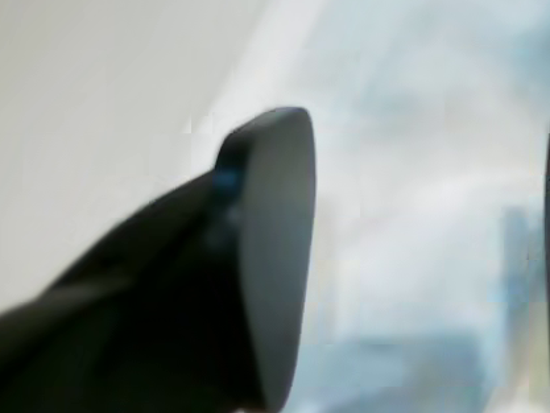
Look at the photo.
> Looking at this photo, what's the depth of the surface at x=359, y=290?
20.7cm
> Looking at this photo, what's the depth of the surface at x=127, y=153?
21.8cm
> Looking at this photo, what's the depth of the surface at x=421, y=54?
19.7cm
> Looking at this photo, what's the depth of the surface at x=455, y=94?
19.5cm
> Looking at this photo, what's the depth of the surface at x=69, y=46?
21.9cm
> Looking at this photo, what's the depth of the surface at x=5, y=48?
22.3cm
